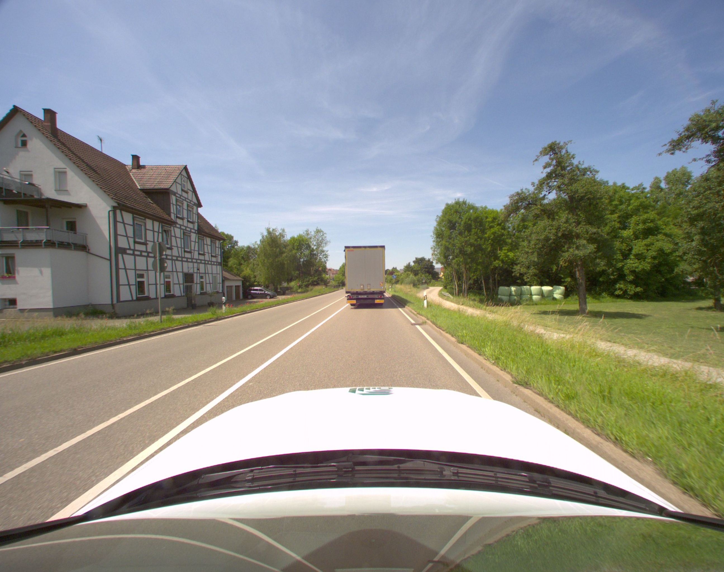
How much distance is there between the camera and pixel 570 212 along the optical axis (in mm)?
24453

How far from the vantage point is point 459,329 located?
736cm

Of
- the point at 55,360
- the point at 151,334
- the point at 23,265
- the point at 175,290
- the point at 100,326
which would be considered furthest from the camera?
the point at 175,290

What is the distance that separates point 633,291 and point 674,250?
28.8 meters

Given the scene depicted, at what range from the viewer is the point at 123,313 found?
19.6 meters

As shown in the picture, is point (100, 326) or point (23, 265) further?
point (23, 265)

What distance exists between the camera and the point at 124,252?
1993cm

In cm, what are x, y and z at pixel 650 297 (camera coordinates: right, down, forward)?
(3977, 184, 3805)

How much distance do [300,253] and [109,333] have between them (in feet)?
187

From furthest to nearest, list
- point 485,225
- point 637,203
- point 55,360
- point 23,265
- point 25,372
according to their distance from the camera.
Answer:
1. point 637,203
2. point 485,225
3. point 23,265
4. point 55,360
5. point 25,372

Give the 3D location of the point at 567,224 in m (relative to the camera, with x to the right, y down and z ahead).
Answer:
(15.94, -4.68, 21.54)

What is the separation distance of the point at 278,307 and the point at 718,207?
25406 mm

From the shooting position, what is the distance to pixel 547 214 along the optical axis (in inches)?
964

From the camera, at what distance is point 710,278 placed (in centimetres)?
1351

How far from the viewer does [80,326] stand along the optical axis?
28.6 ft

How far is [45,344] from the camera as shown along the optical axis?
642 cm

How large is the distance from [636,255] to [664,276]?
4.32m

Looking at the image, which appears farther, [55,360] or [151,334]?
[151,334]

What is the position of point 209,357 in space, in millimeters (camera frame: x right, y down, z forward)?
(-3462, 1583, 5958)

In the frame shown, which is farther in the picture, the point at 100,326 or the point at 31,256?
the point at 31,256

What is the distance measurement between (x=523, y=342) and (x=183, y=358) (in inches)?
294

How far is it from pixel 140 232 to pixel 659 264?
2407 inches

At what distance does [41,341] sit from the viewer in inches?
293
